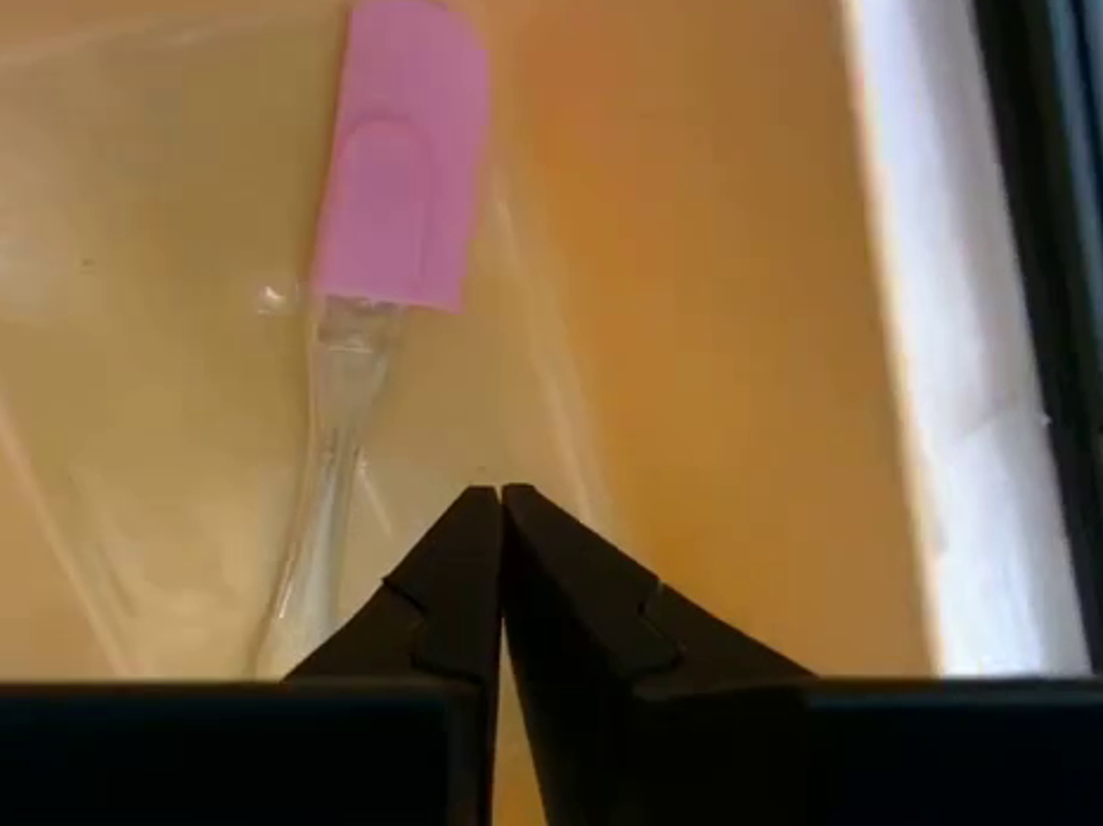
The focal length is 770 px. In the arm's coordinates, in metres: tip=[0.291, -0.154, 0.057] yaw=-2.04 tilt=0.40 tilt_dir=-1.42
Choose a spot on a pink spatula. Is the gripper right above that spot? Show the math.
Pink spatula: at (396, 150)
Spot straight below the gripper: (395, 443)
Offset right in the picture ~ -0.002 m
Offset up in the picture ~ 0.061 m
Picture right, in the arm's axes = (cos(yaw), sin(yaw)) = (cos(-2.04), sin(-2.04)) = (-0.452, -0.892)
Picture up, in the arm's axes = (-sin(yaw), cos(yaw)) = (0.892, -0.452)
Move = offset right * picture right + offset up * picture up = -0.002 * (-0.452, -0.892) + 0.061 * (0.892, -0.452) = (0.055, -0.026) m
Goal = tip + move = (0.291, -0.154) + (0.055, -0.026) = (0.346, -0.180) m
Length of the move = sqrt(0.055**2 + (-0.026)**2) = 0.061 m
Lined up (within 0.02 m)? 0.061 >= 0.02, so no
